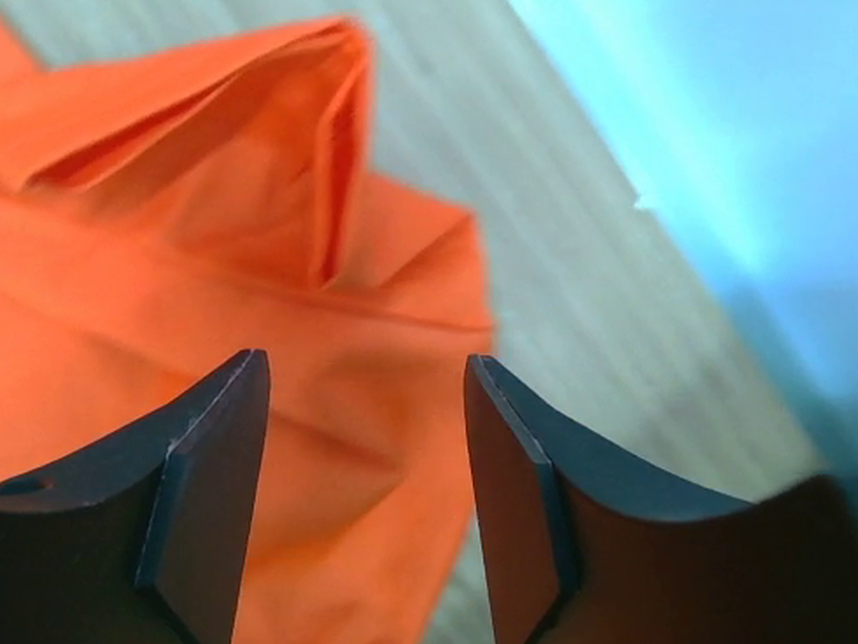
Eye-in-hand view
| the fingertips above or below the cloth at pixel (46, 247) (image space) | below |
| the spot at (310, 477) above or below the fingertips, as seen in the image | below |
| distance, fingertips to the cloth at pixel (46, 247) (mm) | 99 |
